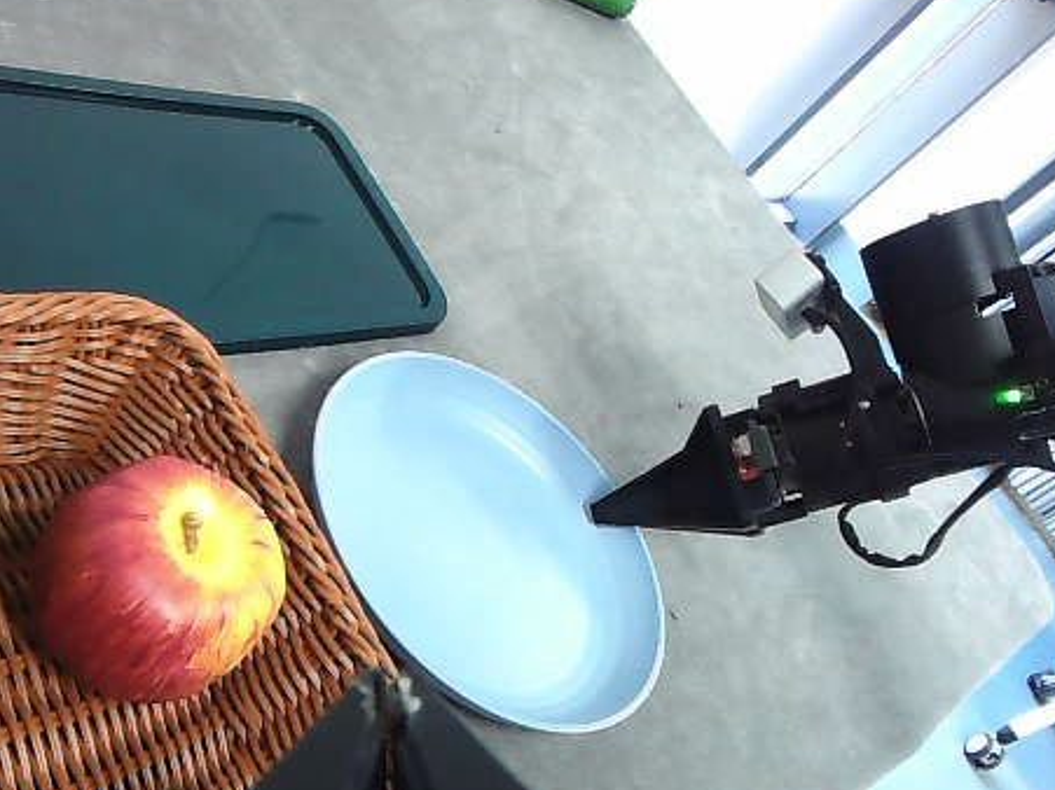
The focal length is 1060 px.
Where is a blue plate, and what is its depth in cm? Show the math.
Location: (452, 487)
Opposite edges: (362, 365), (616, 720)
Span in pixels = √((616 - 362)² + (720 - 365)²) = 437 px
True span ≈ 20.1 cm
Depth = focal length · true span / span in pixels = 1060 · 20.1 / 437 = 48.8 cm
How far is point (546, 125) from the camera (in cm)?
83.9
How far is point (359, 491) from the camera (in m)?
0.483
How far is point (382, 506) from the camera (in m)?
0.487
